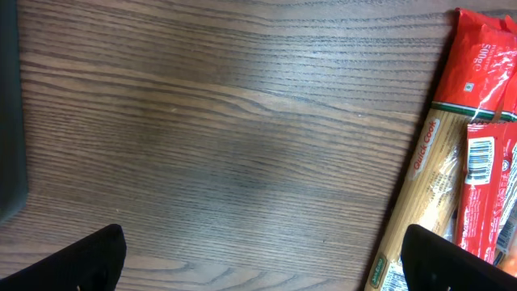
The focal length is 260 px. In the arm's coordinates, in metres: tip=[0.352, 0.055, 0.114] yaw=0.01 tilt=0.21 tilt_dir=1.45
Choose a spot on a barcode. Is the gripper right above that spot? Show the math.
Barcode: at (480, 158)
Where the gripper would land: (254, 151)
Offset right in the image ≈ 0.152 m
Offset up in the image ≈ 0.007 m, after correcting for the viewing angle (in raw pixels, the point is below the landing spot)
Image right, in the arm's axes = (cos(yaw), sin(yaw)) = (cos(0.01), sin(0.01)) = (1.000, 0.010)
Image up, in the arm's axes = (-sin(yaw), cos(yaw)) = (-0.010, 1.000)
Move = offset right × image right + offset up × image up = 0.152 × (1.000, 0.010) + 0.007 × (-0.010, 1.000) = (0.152, 0.009) m
New position = tip + move = (0.352, 0.055) + (0.152, 0.009) = (0.504, 0.064) m
Length of the move = √(0.152² + 0.009²) = 0.152 m
Lined up (within 0.02 m)? 0.152 ≥ 0.02, so no
